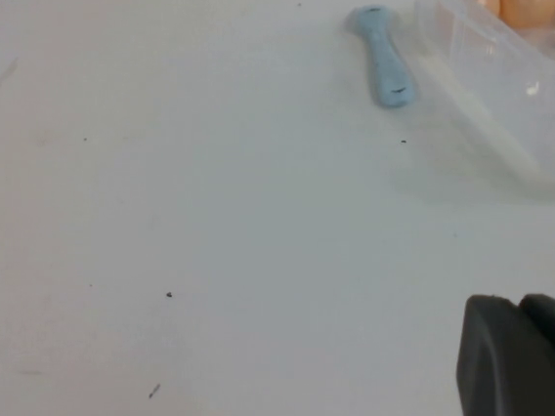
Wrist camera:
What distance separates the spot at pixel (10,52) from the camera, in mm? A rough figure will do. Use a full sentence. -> The distance from the camera to the spot at pixel (10,52) is 529 millimetres.
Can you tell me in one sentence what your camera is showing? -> A pale, marked surface with a small blue-grey wrench-shaped object and part of a translucent plastic container with something orange at its edge.
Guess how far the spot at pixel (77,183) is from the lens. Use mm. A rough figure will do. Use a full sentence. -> The spot at pixel (77,183) has a depth from the camera of 395 millimetres.
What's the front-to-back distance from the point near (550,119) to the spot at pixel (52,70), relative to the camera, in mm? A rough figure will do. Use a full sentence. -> The spot at pixel (52,70) sits deeper in the scene than the point near (550,119), by 114 millimetres.
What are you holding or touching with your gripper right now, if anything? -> I can't see anything held or touched by my gripper.
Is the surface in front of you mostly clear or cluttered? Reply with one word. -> Clear
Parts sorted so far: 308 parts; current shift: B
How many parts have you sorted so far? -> 308 parts
